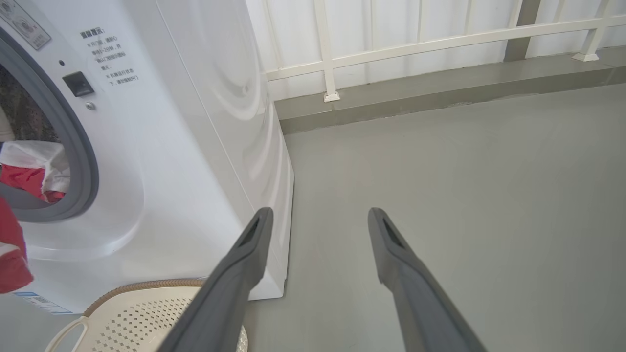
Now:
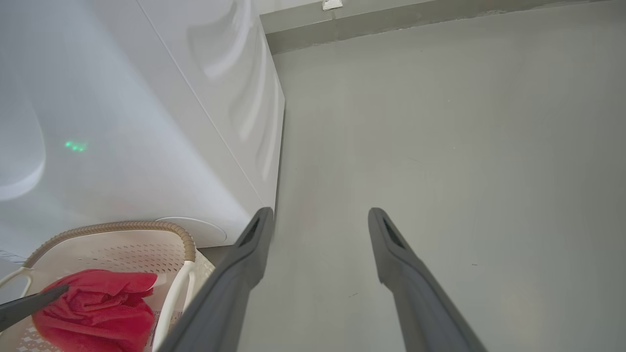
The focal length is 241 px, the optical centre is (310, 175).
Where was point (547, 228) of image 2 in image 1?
[508, 286]
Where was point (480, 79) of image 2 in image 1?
[450, 160]
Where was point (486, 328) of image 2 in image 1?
out of view
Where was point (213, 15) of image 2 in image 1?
[254, 134]
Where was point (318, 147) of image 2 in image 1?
[322, 215]
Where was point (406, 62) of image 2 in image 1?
[392, 145]
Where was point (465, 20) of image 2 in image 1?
[438, 110]
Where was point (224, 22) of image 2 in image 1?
[259, 135]
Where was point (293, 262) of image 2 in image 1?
[302, 316]
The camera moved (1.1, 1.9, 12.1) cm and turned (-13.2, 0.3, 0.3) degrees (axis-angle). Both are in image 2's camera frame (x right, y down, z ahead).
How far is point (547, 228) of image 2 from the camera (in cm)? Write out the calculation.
In image 1: (508, 286)
Lens distortion: too large to triangulate
Depth by eye: about 33.1 cm
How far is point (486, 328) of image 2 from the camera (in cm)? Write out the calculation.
In image 1: out of view, so can't triangulate
Depth by eye: about 28.0 cm
